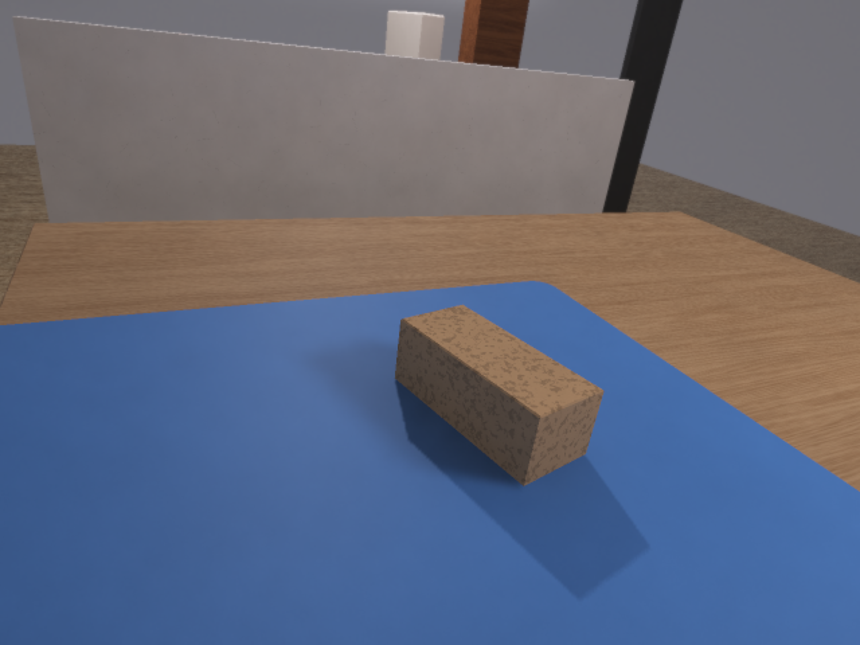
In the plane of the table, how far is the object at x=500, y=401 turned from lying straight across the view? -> 52°
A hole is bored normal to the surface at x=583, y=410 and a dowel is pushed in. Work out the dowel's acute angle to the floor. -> 0°
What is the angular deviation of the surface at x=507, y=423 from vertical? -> 0°
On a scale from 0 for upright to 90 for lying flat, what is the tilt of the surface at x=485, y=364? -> 90°
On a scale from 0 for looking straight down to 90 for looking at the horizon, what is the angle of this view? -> 64°
